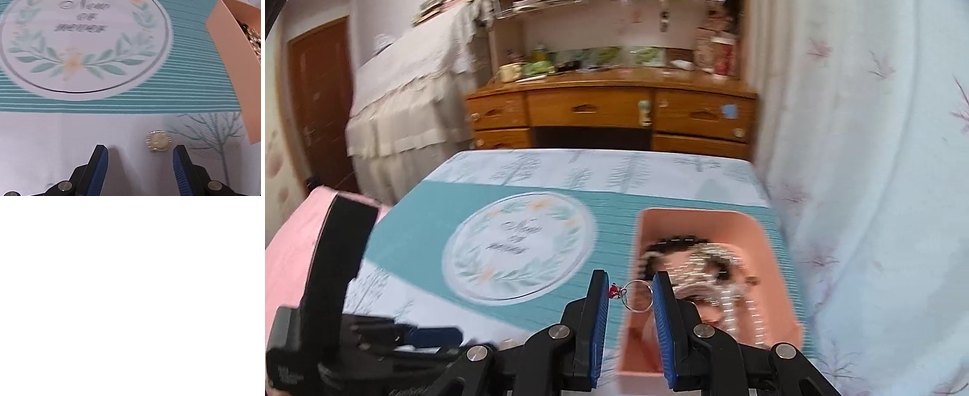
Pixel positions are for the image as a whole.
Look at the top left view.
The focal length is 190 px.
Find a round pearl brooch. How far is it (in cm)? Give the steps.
Pixel: (158, 140)
Endpoints: (145, 141), (171, 141)
Apparent span = 171 - 145 = 26 px
Real span: about 2.1 cm
Depth = focal length * real span / apparent span = 190 * 2.1 / 26 = 15.3 cm
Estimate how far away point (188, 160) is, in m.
0.098
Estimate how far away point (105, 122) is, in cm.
14.5
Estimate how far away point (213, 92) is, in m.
0.184
